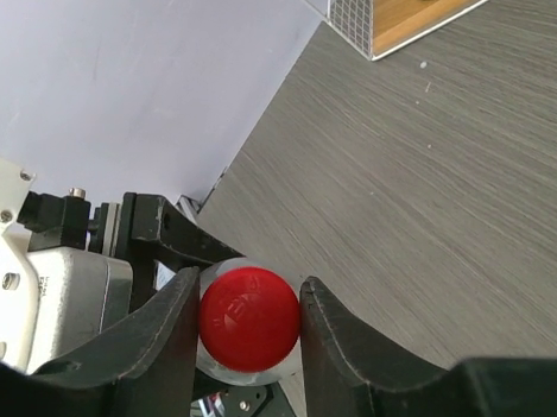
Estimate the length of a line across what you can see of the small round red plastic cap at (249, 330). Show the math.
Actual size ≈ 2.9 cm
Edges: (249, 267), (249, 372)
Size in the image = 372 - 267 = 105 px
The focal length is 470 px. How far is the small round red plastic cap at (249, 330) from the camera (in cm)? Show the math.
Depth = focal length · actual size / size in the image = 470 · 2.9 / 105 = 13.0 cm
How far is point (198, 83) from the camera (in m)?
0.70
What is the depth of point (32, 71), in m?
0.61
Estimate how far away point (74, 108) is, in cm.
65.4
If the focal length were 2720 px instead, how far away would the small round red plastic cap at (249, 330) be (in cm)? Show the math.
Depth = focal length · actual size / size in the image = 2720 · 2.9 / 105 = 75.1 cm
